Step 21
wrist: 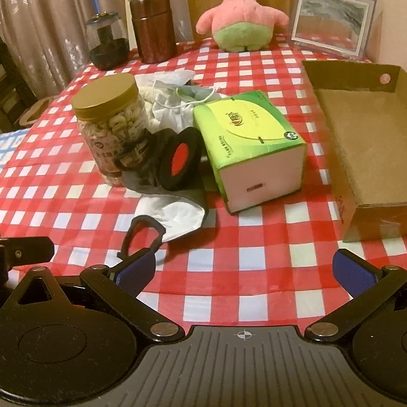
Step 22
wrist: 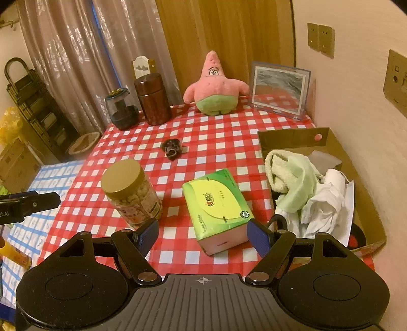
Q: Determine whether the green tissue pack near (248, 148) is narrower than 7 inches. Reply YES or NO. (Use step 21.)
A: YES
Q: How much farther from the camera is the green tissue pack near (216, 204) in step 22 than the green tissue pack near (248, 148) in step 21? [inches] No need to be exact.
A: 2 inches
